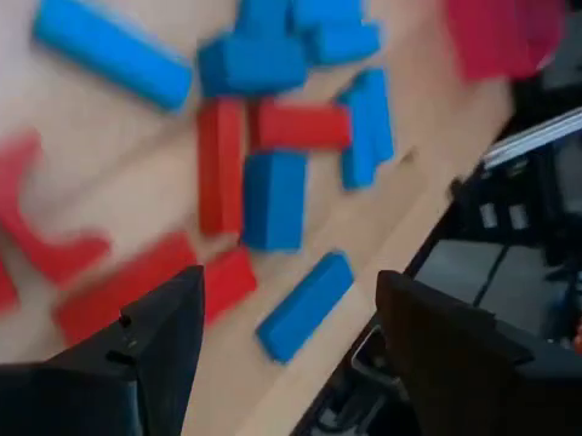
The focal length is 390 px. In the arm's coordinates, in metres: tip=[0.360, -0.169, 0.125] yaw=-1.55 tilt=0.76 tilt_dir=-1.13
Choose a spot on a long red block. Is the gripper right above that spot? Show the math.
Long red block: at (221, 115)
Where the gripper would land: (117, 247)
Error right in the picture ~ 0.050 m
Error up in the picture ~ 0.071 m
Picture right, in the arm's axes = (cos(yaw), sin(yaw)) = (cos(-1.55), sin(-1.55)) = (0.021, -1.000)
Picture up, in the arm's axes = (-sin(yaw), cos(yaw)) = (1.000, 0.021)
Move = error right * picture right + error up * picture up = 0.050 * (0.021, -1.000) + 0.071 * (1.000, 0.021) = (0.072, -0.049) m
Target = tip + move = (0.360, -0.169) + (0.072, -0.049) = (0.432, -0.218) m
Length of the move = sqrt(0.072**2 + (-0.049)**2) = 0.087 m
Lined up (within 0.02 m)? 0.087 >= 0.02, so no
